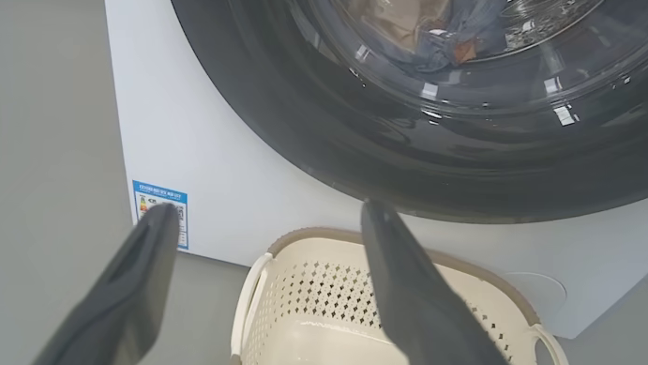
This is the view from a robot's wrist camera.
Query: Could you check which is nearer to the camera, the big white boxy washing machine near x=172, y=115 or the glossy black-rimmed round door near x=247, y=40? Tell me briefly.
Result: Going with the glossy black-rimmed round door.
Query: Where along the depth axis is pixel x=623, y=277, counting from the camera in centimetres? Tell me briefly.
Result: I'd say 51.1cm.
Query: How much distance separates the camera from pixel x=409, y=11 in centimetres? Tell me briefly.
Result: I'd estimate 38.6cm.
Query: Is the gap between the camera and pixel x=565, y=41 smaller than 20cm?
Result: No.
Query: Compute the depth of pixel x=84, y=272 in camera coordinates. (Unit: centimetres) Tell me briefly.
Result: About 53.3cm.
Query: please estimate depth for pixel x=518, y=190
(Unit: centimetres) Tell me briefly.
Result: About 38.0cm.
